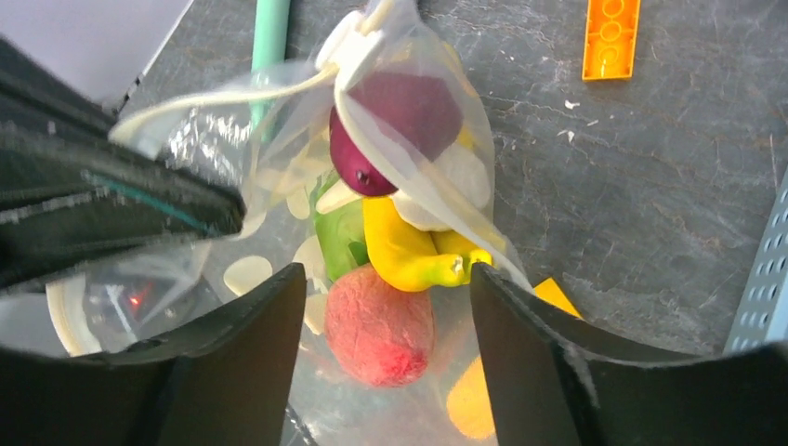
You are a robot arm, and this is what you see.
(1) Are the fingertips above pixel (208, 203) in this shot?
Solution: No
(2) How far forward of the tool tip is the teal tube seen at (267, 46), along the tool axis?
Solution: 328 mm
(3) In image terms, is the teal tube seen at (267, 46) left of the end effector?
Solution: Yes
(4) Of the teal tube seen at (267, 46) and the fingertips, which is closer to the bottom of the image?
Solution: The fingertips
